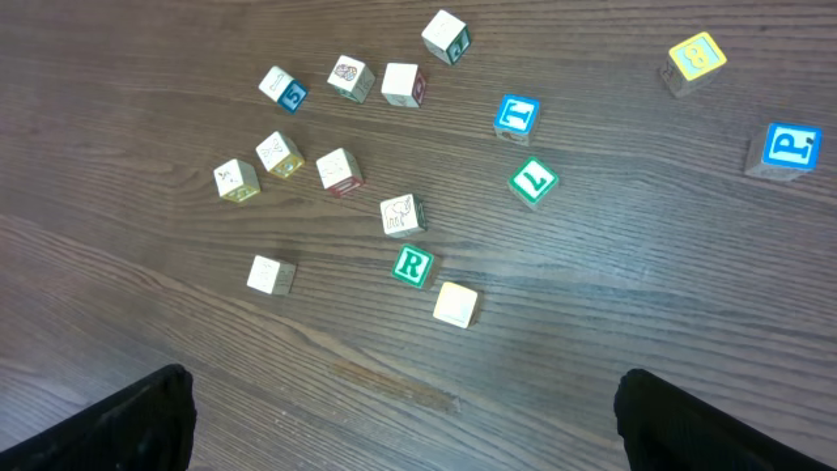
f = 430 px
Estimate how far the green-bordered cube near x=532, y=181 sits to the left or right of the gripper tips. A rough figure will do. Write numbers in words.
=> Right: nine centimetres.
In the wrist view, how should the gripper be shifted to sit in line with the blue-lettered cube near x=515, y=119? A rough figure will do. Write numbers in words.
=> Right: eight centimetres, up: one centimetre.
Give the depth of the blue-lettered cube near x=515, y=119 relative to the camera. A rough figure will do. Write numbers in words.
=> Thirty-five centimetres.
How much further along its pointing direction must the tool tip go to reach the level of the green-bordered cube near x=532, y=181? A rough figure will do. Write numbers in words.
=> Twenty-five centimetres.
